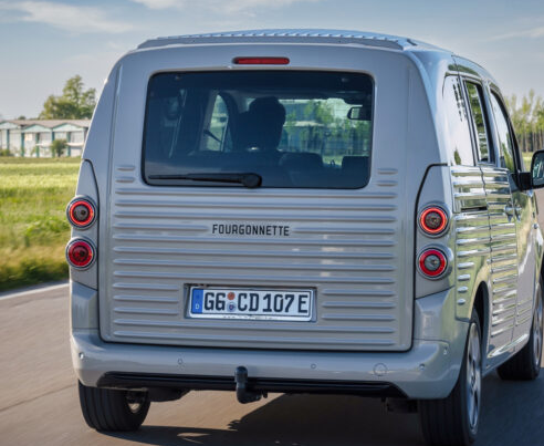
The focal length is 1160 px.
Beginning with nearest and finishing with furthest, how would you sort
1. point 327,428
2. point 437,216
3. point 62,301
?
point 437,216 < point 327,428 < point 62,301

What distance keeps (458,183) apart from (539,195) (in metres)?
27.6

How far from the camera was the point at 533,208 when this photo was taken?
7.63 metres

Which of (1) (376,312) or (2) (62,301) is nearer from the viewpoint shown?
(1) (376,312)

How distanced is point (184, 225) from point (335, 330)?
2.71 ft

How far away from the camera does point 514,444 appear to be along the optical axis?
18.6 feet

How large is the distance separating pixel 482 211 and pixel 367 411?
1.43 m

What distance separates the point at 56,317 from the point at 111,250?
498 centimetres

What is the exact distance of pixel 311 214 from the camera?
201 inches

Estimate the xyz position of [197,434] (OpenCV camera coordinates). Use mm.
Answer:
(-374, 1058, 5817)

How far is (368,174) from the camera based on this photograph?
5.11 metres

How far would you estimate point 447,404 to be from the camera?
538 cm

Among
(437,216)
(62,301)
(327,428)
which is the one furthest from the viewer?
(62,301)

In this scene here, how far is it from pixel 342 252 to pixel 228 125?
860 millimetres

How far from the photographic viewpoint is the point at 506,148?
7184 millimetres

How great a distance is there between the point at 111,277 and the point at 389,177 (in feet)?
4.44

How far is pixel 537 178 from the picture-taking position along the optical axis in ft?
23.8

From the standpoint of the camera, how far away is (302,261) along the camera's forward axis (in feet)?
16.7

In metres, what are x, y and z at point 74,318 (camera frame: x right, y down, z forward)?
(-0.92, 0.44, 5.42)

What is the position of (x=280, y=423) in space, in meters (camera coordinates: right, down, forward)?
(0.04, 1.06, 6.12)

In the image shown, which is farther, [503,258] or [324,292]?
[503,258]

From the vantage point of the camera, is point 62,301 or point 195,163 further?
point 62,301

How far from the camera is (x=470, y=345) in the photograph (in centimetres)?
555
